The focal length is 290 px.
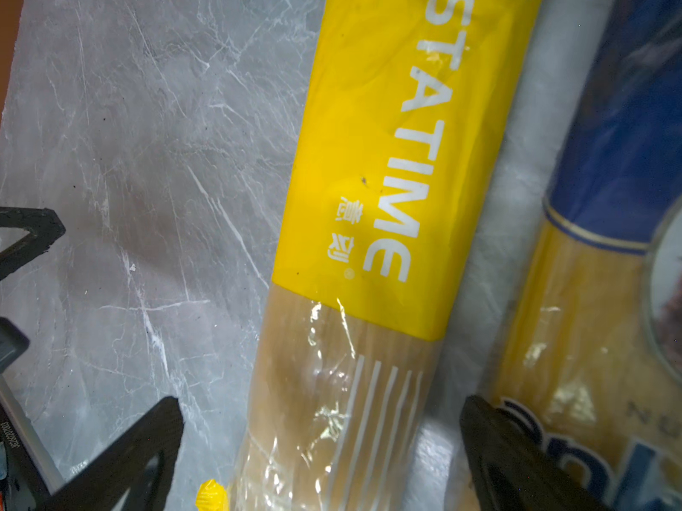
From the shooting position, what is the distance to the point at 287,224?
0.124 m

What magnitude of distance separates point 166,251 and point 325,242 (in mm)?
151

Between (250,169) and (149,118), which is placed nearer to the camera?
(250,169)

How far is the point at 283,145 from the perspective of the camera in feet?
0.525

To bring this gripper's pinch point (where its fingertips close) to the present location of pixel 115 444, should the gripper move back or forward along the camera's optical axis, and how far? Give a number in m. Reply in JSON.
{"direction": "back", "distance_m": 0.025}

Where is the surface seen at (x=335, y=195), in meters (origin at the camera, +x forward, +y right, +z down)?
(0.108, -0.002, -0.021)

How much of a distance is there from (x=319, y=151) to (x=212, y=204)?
10.1 cm

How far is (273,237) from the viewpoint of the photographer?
16.0 centimetres

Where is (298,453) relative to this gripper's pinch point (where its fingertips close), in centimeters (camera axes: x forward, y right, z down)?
(1.0, -0.9, 1.9)

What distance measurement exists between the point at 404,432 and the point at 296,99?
0.157 metres

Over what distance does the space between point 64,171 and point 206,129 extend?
21.8cm

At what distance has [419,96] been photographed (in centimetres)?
10.0

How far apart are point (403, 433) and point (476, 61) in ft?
0.396

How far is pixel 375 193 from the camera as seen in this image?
10.3cm

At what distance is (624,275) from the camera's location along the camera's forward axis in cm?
7.6

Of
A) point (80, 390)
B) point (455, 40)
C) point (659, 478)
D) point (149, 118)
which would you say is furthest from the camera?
point (80, 390)

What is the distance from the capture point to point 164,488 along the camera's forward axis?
8.3 cm

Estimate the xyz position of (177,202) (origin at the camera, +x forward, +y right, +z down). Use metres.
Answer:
(0.198, -0.117, -0.036)

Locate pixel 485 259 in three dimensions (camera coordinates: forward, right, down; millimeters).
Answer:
(115, 56, 1)

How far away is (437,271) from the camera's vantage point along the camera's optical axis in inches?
3.91

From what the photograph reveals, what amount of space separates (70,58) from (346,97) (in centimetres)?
37.7

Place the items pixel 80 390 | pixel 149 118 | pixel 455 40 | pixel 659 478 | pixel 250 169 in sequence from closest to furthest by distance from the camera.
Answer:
pixel 659 478 < pixel 455 40 < pixel 250 169 < pixel 149 118 < pixel 80 390

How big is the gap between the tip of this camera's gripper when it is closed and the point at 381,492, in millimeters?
34

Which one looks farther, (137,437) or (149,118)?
(149,118)

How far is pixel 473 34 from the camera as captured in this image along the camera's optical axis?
3.85 inches

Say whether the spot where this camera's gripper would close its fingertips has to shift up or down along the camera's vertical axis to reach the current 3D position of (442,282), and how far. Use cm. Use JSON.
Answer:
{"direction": "up", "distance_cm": 3.9}

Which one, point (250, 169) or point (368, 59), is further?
point (250, 169)
